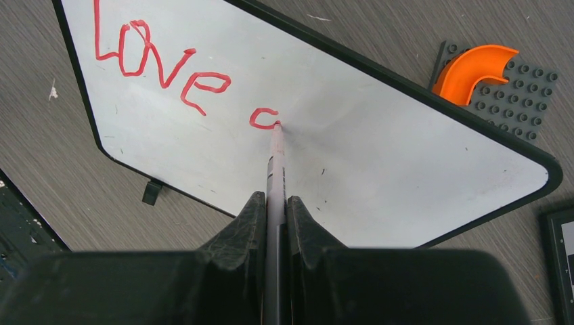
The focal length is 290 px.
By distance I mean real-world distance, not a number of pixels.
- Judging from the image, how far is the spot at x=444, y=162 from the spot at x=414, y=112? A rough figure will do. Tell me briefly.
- Straight line: 40 mm.
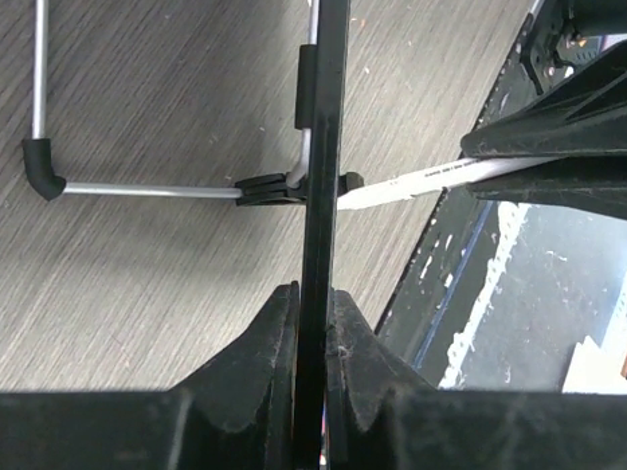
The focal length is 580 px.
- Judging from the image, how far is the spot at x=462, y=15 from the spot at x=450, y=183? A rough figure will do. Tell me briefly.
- Straight line: 260 mm.
